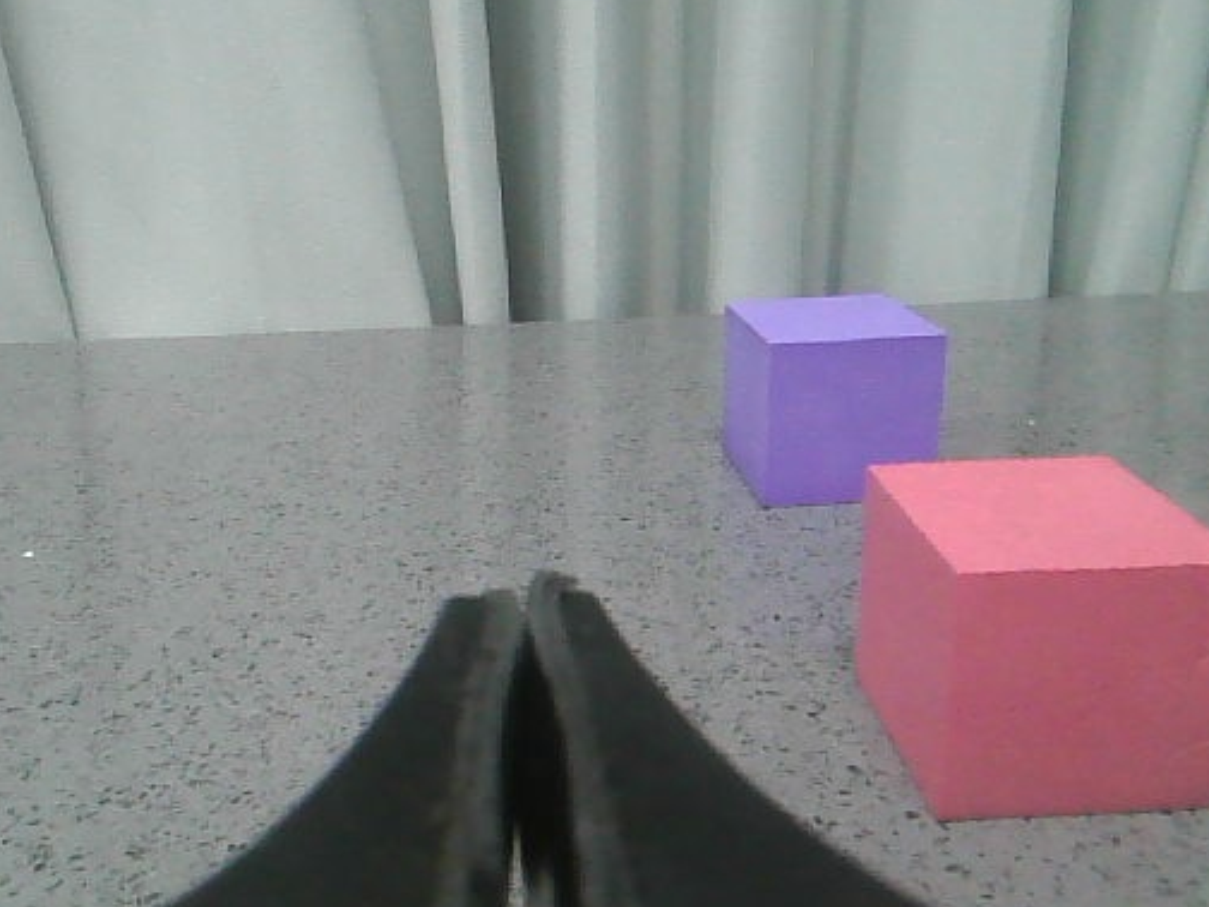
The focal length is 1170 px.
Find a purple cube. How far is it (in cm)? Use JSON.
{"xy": [833, 380], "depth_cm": 39.5}
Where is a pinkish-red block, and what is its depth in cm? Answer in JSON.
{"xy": [1051, 625], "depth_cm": 23.6}
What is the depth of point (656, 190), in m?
0.662
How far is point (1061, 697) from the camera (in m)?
0.242
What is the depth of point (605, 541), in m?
0.388
